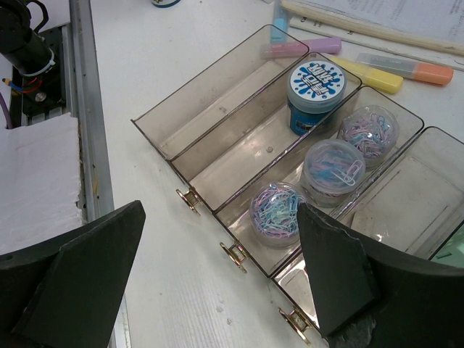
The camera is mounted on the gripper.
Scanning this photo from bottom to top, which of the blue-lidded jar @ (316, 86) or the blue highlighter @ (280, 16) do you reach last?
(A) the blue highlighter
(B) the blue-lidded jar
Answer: (A)
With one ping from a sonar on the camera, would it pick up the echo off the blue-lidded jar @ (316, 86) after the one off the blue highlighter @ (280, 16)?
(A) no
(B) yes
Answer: (A)
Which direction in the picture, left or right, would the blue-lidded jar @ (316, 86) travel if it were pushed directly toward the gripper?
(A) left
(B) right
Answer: (A)
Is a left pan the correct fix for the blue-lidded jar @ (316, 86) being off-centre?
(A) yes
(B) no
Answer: (B)
